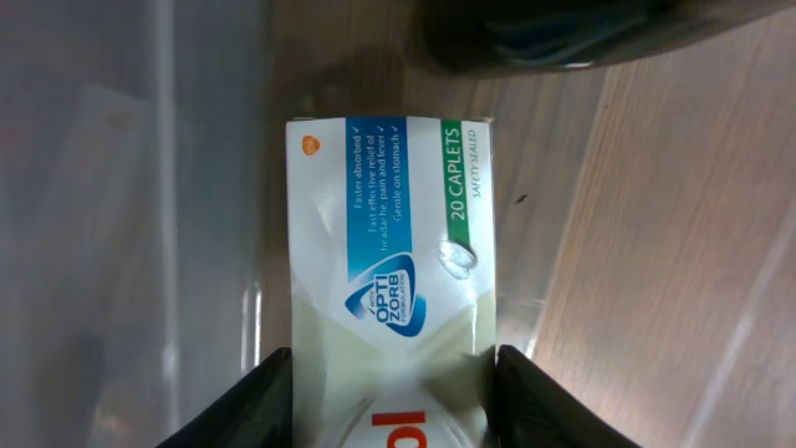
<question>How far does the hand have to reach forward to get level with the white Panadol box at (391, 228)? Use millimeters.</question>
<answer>Approximately 9 mm</answer>
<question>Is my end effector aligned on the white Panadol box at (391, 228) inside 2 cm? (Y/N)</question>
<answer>N</answer>
